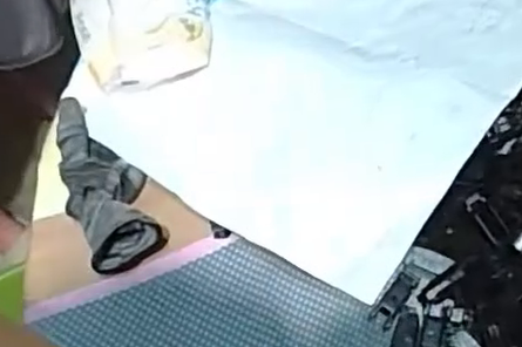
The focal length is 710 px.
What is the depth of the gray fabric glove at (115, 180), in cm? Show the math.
Endpoints: (60, 101), (139, 264)
Physical size ≈ 14.2 cm
Size in the image = √((139 − 60)² + (264 − 101)²) = 181 px
Distance from the camera = focal length × physical size / size in the image = 710 × 14.2 / 181 = 55.7 cm
